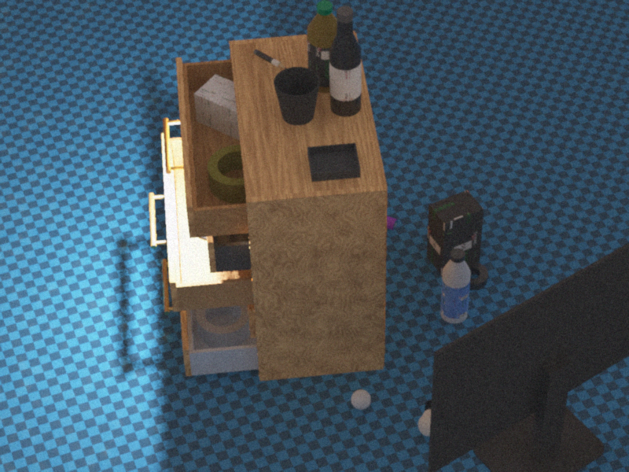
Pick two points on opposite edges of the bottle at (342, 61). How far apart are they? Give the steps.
Physical span ≈ 5.7 cm
Endpoints: (329, 61), (360, 61)
Apparent span = 360 - 329 = 31 px
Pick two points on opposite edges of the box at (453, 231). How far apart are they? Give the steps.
Physical span ≈ 11.5 cm
Endpoints: (428, 231), (481, 233)
Apparent span = √((481 - 428)² + (233 - 231)²) = 53 px
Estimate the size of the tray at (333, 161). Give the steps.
Physical span ≈ 9.3 cm
Endpoints: (309, 164), (358, 160)
Apparent span = √((358 - 309)² + (164 - 160)²) = 49 px
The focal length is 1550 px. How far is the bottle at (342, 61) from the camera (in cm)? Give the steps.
Depth = focal length × physical span / apparent span = 1550 × 5.7 / 31 = 285.0 cm
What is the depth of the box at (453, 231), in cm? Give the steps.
Depth = focal length × physical span / apparent span = 1550 × 11.5 / 53 = 336.3 cm
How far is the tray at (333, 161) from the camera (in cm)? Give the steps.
Depth = focal length × physical span / apparent span = 1550 × 9.3 / 49 = 294.2 cm
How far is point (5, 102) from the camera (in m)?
3.835
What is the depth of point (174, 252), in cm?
304.9
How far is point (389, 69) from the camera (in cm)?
389.2
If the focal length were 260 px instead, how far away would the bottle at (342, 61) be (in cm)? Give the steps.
Depth = focal length × physical span / apparent span = 260 × 5.7 / 31 = 47.8 cm
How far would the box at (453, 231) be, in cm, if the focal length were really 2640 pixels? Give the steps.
Depth = focal length × physical span / apparent span = 2640 × 11.5 / 53 = 572.8 cm
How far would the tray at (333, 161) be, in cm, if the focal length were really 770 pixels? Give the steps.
Depth = focal length × physical span / apparent span = 770 × 9.3 / 49 = 146.1 cm
